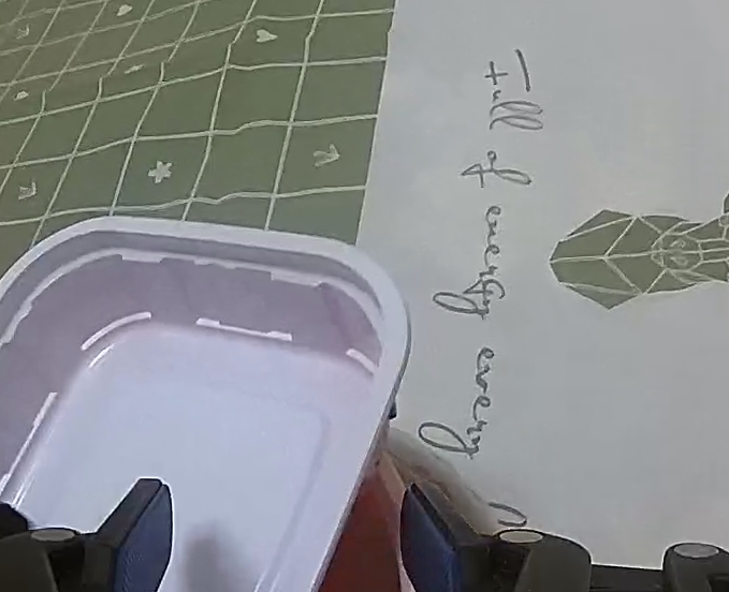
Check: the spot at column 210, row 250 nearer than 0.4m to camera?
Yes.
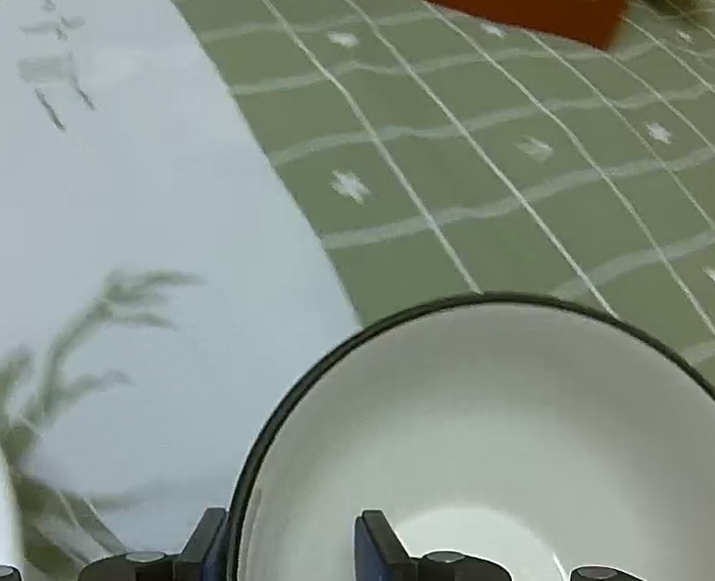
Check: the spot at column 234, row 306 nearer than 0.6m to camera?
Yes.
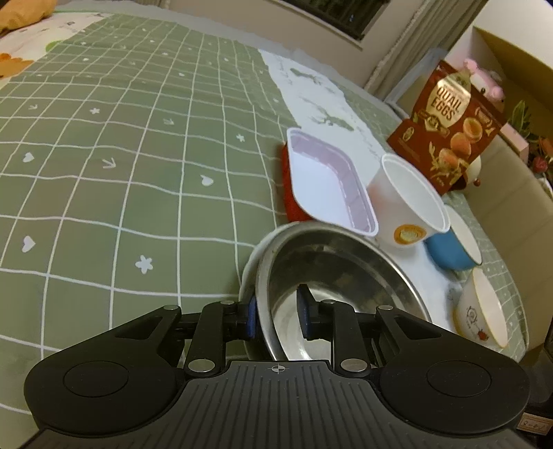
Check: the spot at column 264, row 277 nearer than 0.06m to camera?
No.
